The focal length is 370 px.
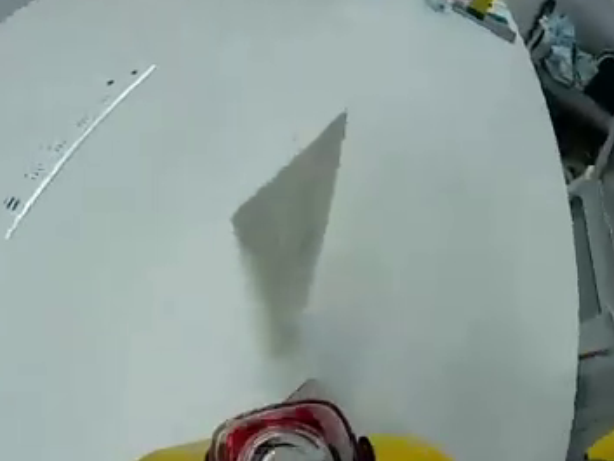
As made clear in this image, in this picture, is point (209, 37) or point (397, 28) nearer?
point (209, 37)

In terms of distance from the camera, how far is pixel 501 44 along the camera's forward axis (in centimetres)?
64.1

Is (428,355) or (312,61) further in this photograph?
(312,61)

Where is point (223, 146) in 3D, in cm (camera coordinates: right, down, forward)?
(-8.1, -8.4, 35.3)

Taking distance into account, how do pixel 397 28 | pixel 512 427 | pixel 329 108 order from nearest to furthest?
pixel 512 427 < pixel 329 108 < pixel 397 28

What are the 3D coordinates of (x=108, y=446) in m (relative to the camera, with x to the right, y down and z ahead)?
(-0.139, 0.148, 0.198)

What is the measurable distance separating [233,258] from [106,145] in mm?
197

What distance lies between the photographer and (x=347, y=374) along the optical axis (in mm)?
251

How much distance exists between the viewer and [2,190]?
29.8 centimetres

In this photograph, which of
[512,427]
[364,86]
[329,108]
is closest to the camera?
[512,427]

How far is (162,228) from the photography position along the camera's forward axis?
0.973ft

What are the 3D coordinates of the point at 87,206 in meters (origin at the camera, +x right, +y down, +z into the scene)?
(-0.203, -0.028, 0.300)

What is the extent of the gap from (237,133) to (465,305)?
0.899 feet

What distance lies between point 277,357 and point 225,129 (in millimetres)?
236

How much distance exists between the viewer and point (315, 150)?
12.0cm

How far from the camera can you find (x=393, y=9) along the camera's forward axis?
24.39 inches

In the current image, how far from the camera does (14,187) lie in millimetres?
302

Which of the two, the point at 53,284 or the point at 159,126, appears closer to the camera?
the point at 53,284

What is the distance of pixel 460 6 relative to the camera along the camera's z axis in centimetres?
70.5

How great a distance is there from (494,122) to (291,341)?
40.9cm

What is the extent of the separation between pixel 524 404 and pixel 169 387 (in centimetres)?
29.0

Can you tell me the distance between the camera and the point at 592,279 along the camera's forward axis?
2.102 feet

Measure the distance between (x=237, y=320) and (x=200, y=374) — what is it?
4.9 cm
